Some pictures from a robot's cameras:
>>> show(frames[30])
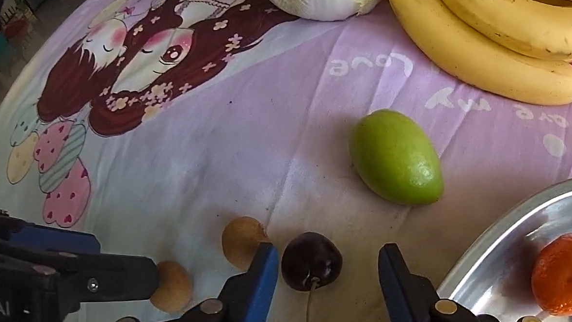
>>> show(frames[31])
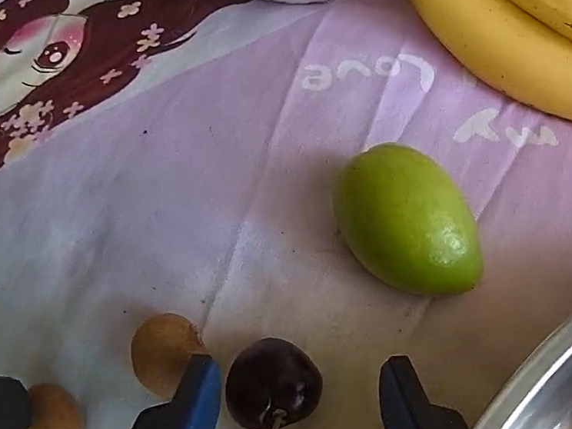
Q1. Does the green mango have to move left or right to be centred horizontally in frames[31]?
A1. left

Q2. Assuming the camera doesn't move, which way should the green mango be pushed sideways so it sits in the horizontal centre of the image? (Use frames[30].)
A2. left

